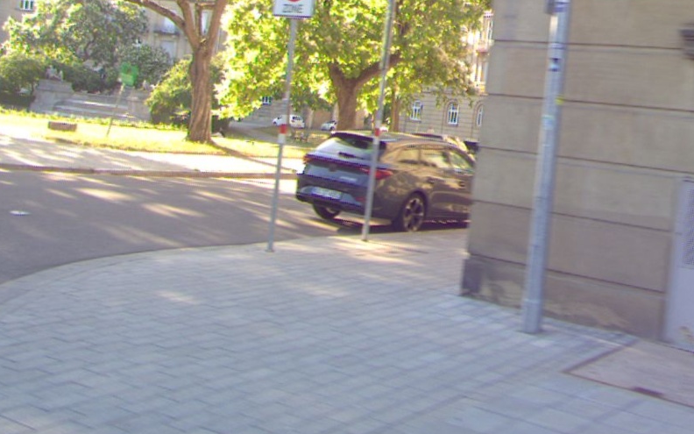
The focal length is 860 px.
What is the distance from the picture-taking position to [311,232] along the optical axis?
40.7 feet

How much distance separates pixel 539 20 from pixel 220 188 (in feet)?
36.7

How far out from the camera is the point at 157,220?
11831mm

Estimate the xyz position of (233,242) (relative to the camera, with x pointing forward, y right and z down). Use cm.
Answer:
(1086, -128, 28)

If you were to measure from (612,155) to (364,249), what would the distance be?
4.39 metres

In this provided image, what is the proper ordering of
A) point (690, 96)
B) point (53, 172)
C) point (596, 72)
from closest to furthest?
1. point (690, 96)
2. point (596, 72)
3. point (53, 172)

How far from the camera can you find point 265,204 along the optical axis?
14985mm

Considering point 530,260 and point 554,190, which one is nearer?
point 554,190

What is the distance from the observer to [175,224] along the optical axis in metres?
11.8

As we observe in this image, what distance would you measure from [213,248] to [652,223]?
551cm

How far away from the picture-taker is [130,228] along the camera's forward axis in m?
11.0

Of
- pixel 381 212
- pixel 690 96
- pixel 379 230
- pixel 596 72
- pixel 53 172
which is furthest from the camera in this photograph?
pixel 53 172

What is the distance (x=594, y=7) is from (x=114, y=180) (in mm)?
12125

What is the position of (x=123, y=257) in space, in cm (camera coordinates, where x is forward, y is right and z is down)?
(922, -210, 35)

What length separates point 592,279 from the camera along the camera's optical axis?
22.1 feet

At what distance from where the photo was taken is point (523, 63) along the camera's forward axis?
7.14 m

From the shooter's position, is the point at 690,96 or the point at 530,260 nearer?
the point at 690,96

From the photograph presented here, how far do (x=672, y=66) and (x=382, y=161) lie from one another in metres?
6.86

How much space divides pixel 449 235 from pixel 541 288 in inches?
255

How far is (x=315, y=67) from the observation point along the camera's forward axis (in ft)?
126

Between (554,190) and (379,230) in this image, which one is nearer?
(554,190)

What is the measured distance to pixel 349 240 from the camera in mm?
11361

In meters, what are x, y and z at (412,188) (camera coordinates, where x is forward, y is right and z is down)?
(12.99, 0.99, -0.40)
